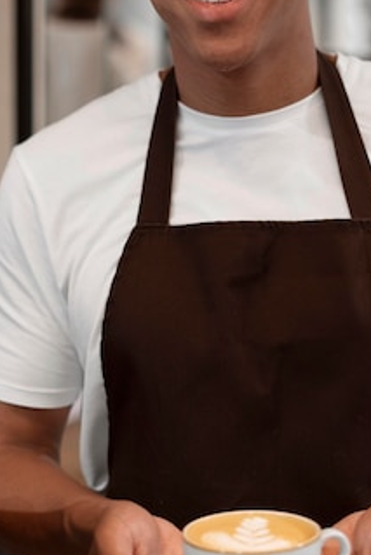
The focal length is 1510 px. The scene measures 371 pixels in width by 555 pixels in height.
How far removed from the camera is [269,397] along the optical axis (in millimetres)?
1390

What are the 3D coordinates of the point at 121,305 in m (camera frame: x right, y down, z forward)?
(-0.06, 0.03, 1.40)

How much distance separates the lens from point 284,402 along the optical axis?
1.39m

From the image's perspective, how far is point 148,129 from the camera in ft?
4.87

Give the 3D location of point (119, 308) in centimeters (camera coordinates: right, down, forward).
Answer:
(-6, 3, 140)

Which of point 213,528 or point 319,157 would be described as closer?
point 213,528

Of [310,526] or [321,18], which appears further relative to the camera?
[321,18]

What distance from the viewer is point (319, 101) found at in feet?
4.81

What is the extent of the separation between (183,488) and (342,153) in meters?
0.35

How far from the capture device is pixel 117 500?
1.39 m

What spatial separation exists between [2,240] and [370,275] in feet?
1.18

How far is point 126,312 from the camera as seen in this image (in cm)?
140

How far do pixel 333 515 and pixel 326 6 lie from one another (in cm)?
129

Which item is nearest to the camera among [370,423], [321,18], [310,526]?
[310,526]

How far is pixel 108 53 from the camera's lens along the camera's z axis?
2.63 metres

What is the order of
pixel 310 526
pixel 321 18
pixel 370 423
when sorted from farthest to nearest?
pixel 321 18
pixel 370 423
pixel 310 526

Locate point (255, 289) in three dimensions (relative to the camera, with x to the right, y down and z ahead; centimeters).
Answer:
(6, 1, 141)

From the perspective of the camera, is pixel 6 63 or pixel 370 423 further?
pixel 6 63

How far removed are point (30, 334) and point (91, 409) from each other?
98mm

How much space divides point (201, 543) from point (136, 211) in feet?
1.32

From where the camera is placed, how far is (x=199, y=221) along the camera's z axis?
1435 millimetres

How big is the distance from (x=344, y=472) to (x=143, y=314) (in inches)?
9.3

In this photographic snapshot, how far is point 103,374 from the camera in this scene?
56.4 inches
